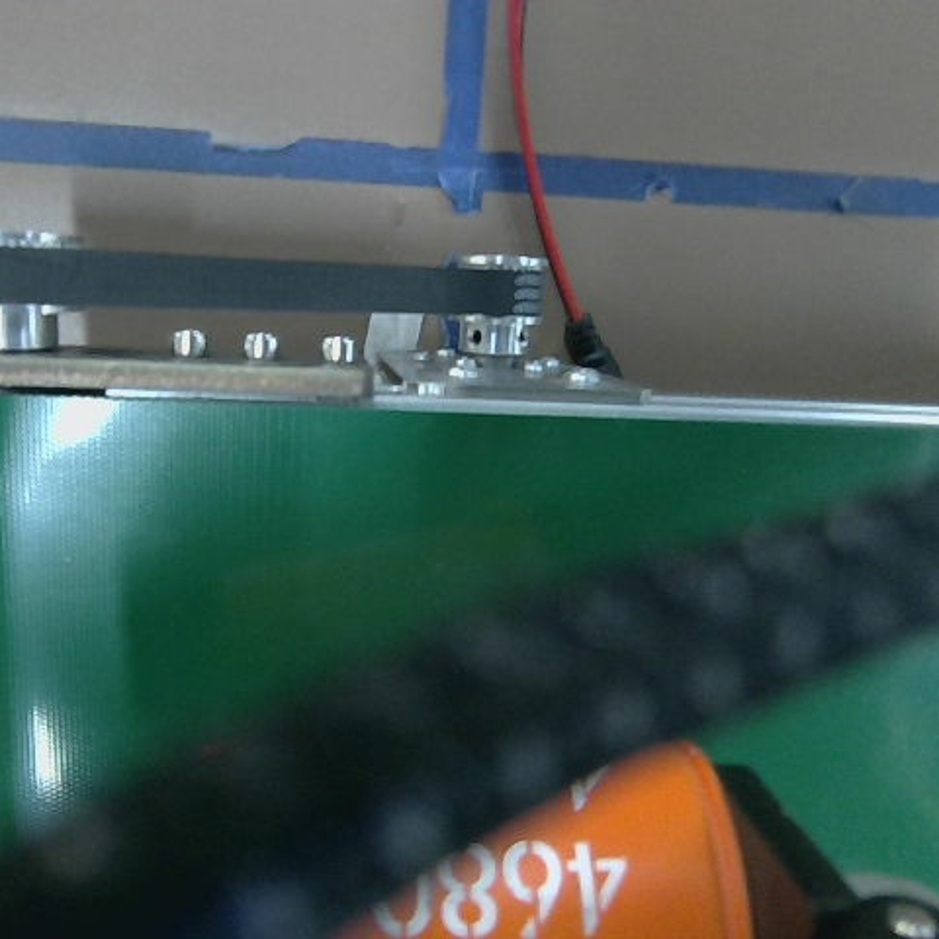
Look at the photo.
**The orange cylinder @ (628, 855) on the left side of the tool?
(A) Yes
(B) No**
B

